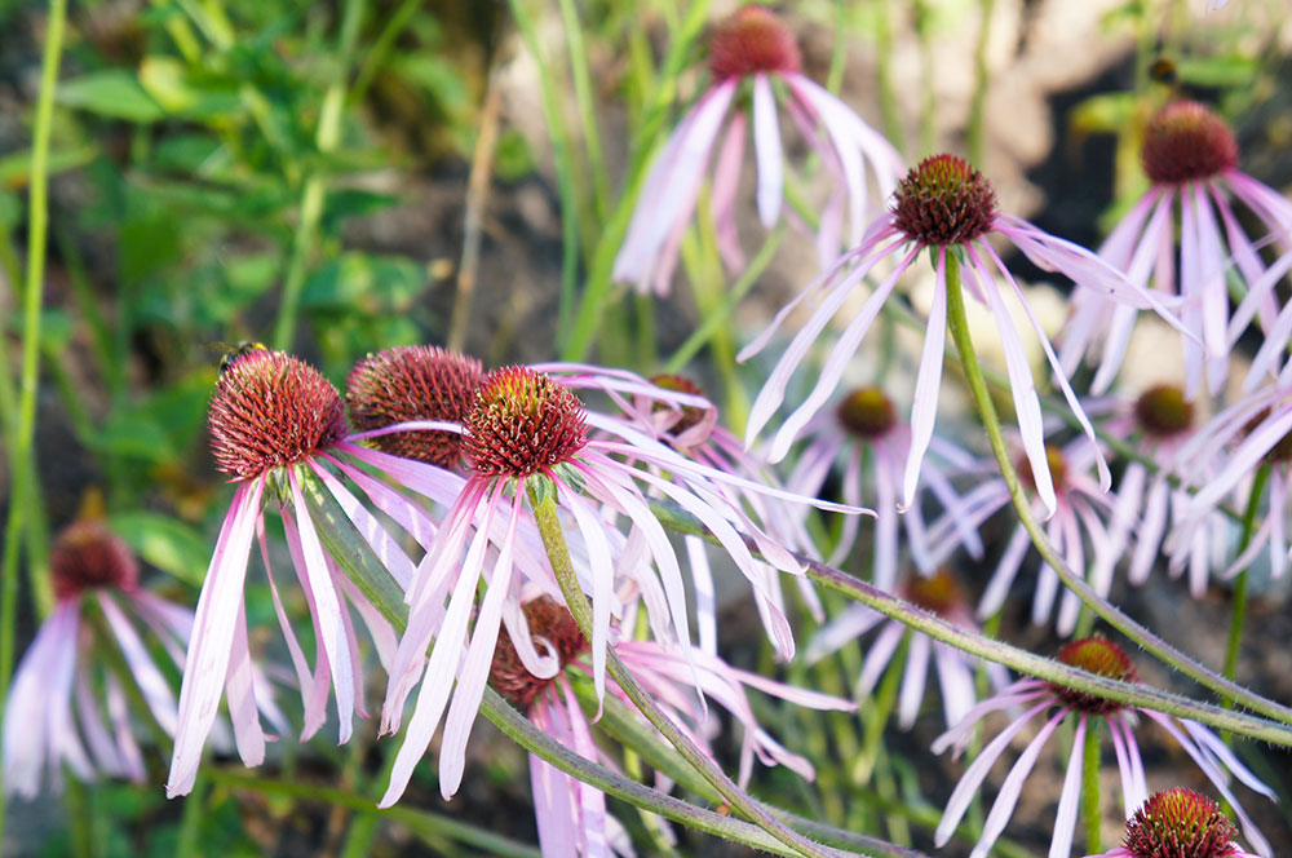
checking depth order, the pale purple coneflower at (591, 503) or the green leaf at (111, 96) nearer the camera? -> pale purple coneflower
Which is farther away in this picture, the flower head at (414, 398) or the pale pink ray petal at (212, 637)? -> flower head
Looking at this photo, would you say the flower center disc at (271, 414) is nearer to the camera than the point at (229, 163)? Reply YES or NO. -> YES.
